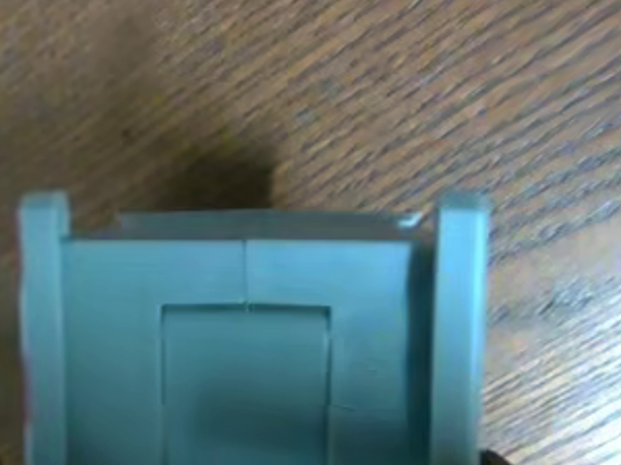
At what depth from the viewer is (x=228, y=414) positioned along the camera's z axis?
76 millimetres

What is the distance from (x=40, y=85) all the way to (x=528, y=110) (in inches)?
3.67

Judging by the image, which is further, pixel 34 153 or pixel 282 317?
pixel 34 153

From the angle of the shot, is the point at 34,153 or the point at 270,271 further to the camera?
the point at 34,153

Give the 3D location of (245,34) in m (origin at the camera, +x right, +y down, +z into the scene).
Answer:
(-0.013, -0.038, 0.128)

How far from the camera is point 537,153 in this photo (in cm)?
13.0

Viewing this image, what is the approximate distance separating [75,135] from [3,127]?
0.015 metres

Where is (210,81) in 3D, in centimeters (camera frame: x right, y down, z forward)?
(-2.0, -2.9, 12.8)

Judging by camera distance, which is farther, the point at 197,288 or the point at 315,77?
the point at 315,77

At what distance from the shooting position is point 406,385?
0.254 feet

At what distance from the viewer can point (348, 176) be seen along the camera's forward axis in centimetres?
13.0

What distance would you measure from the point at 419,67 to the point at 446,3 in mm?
12

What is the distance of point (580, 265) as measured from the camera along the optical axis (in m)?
0.132

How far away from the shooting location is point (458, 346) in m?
0.076

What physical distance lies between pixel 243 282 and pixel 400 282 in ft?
0.057

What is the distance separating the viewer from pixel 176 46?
128 millimetres

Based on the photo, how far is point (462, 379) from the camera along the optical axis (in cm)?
7.6

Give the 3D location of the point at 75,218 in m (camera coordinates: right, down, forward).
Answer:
(-0.047, -0.003, 0.130)

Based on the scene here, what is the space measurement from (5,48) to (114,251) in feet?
0.255

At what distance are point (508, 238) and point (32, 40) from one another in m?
0.100

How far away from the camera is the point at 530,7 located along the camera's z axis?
0.128 meters
